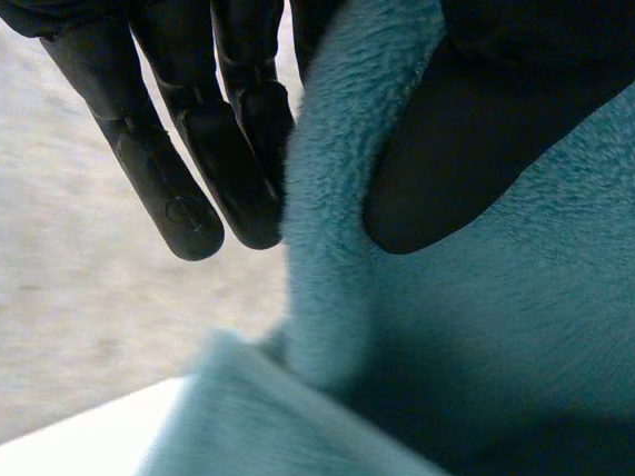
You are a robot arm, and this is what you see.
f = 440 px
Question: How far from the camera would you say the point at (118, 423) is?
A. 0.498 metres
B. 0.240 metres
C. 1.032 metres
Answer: A

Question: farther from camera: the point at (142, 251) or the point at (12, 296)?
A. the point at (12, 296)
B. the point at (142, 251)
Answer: B

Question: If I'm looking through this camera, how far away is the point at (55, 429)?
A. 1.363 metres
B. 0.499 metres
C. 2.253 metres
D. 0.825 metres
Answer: B

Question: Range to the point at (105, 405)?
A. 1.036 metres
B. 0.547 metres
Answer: B

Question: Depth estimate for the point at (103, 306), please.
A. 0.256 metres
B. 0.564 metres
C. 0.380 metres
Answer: B

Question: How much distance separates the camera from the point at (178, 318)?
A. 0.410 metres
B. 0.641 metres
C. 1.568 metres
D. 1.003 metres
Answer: B

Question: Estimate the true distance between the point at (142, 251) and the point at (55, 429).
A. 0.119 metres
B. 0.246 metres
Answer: B

